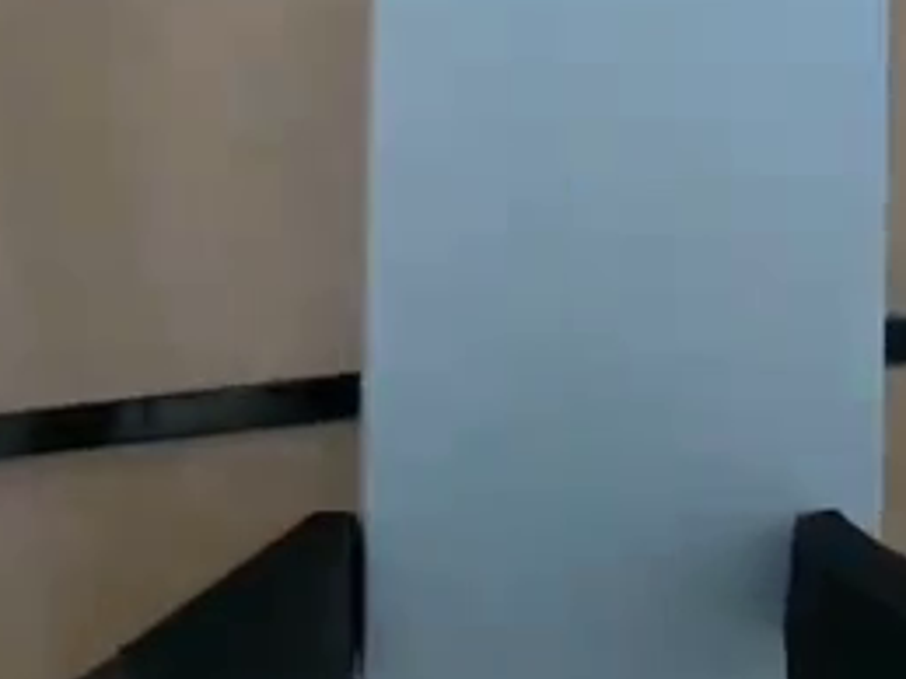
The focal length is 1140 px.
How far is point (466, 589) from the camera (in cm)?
10.7
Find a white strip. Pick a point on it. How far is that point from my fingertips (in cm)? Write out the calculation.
Where the fingertips would meet: pixel (581, 553), depth ~ 10.9 cm
White strip: pixel (627, 379), depth ~ 10.6 cm
Ahead = object depth - fingertip depth = 10.6 - 10.9 = -0.3 cm
Right of the fingertips ~ 0.4 cm
Down from the fingertips ~ -1.7 cm
Total distance = sqrt(ahead**2 + right**2 + down**2) = sqrt((-0.3)**2 + 0.4**2 + (-1.7)**2) = 1.8 cm
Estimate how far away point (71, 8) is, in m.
0.132
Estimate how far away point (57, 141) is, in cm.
13.1
